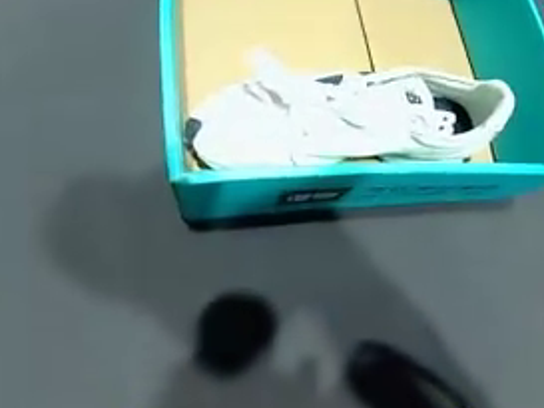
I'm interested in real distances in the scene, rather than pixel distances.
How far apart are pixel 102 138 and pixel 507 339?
1.632ft

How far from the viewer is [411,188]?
0.346 meters

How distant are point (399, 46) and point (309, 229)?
0.826 feet

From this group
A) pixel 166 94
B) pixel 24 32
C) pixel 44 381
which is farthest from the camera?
pixel 24 32

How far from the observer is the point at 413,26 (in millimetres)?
479

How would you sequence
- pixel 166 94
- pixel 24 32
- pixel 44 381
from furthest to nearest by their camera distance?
pixel 24 32 > pixel 44 381 > pixel 166 94

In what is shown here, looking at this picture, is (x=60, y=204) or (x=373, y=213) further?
(x=373, y=213)

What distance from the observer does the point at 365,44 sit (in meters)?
0.462

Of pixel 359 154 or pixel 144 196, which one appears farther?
pixel 144 196

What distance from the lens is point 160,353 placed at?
365 millimetres

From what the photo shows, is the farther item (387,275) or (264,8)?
(264,8)

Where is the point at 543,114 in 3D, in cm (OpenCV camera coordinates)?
(27.8, -10.6, 37.1)

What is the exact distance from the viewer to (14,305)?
0.353m

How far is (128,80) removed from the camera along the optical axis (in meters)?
0.417

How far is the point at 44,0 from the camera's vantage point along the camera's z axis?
425 mm

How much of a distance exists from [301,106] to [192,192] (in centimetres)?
12.2

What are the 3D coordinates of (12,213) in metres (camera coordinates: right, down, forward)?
(-0.262, 0.000, 0.371)

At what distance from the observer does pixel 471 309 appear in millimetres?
421

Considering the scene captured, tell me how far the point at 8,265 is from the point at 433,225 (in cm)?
44.3

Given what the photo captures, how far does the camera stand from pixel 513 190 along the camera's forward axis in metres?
0.381

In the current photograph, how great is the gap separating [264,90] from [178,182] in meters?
0.137

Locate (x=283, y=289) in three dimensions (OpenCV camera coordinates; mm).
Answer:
(11, 81, 395)

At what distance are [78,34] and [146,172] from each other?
0.637 feet
